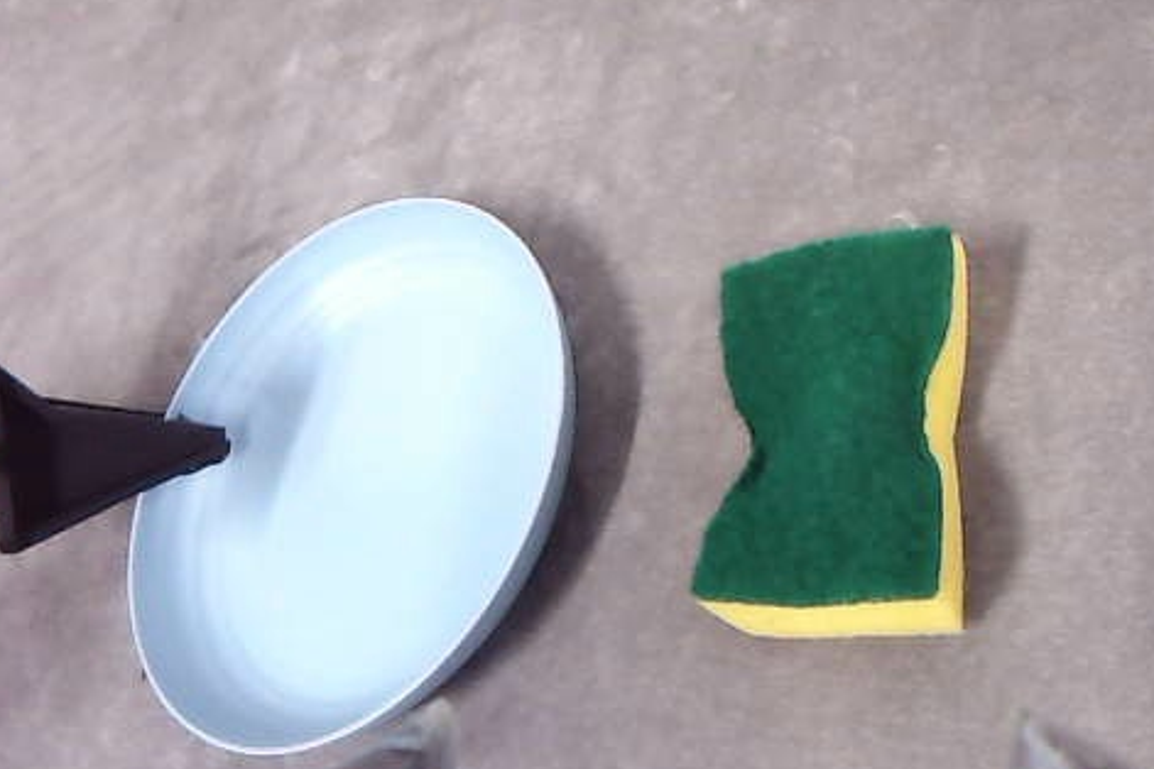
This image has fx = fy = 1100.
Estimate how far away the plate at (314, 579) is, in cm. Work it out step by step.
Physical span ≈ 19.6 cm
Edge pixels: (265, 750), (447, 202)
Apparent span = √((447 - 265)² + (750 - 202)²) = 577 px
Distance from the camera = focal length × physical span / apparent span = 1100 × 19.6 / 577 = 37.4 cm
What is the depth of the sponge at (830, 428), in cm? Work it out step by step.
Physical span ≈ 10.3 cm
Edge pixels: (827, 636), (834, 242)
Apparent span = √((834 - 827)² + (636 - 242)²) = 394 px
Distance from the camera = focal length × physical span / apparent span = 1100 × 10.3 / 394 = 28.8 cm
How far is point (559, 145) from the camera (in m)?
0.41
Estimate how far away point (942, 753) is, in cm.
27.1
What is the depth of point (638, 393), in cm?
35.4
